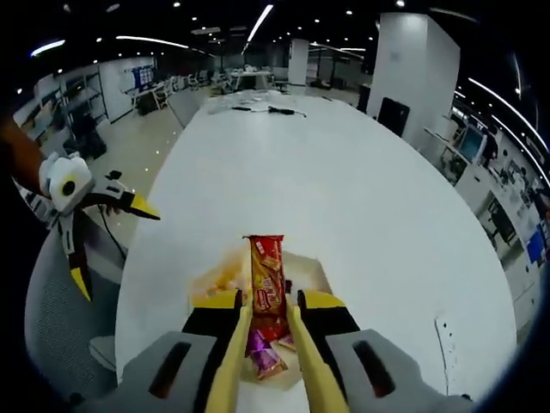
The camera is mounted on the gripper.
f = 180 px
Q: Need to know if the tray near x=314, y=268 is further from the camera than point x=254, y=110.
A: no
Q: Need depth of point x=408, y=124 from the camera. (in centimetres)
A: around 176.7 centimetres
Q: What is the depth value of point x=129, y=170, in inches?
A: around 78.4 inches
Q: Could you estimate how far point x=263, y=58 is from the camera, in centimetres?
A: around 429.5 centimetres
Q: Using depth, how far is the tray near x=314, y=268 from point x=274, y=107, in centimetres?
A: around 96.5 centimetres
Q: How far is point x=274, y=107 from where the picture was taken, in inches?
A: around 36.9 inches
